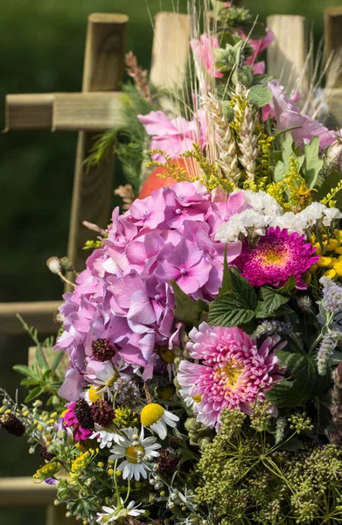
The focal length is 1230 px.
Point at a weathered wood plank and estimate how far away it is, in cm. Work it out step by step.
Pixel: (98, 176)
Edges: (80, 269), (108, 15)
Span in the image = √((108 − 80)² + (269 − 15)²) = 256 px
Physical span ≈ 34.6 cm
Depth = focal length × physical span ÷ span in the image = 1230 × 34.6 ÷ 256 = 166.2 cm
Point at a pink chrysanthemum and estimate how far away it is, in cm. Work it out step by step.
Pixel: (227, 370)
Edges: (190, 395), (279, 338)
Span in the image = √((279 − 190)² + (395 − 338)²) = 106 px
Physical span ≈ 9.8 cm
Depth = focal length × physical span ÷ span in the image = 1230 × 9.8 ÷ 106 = 113.7 cm
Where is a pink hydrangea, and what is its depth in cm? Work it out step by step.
Pixel: (145, 277)
Edges: (61, 395), (217, 190)
Span in the image = √((217 − 61)² + (395 − 190)²) = 258 px
Physical span ≈ 24.9 cm
Depth = focal length × physical span ÷ span in the image = 1230 × 24.9 ÷ 258 = 118.7 cm
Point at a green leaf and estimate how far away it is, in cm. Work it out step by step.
Pixel: (297, 381)
Edges: (281, 408), (310, 356)
Span in the image = √((310 − 281)² + (408 − 356)²) = 60 px
Physical span ≈ 5.4 cm
Depth = focal length × physical span ÷ span in the image = 1230 × 5.4 ÷ 60 = 110.7 cm
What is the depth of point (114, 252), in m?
1.216
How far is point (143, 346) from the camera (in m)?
1.154
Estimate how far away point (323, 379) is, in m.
1.119
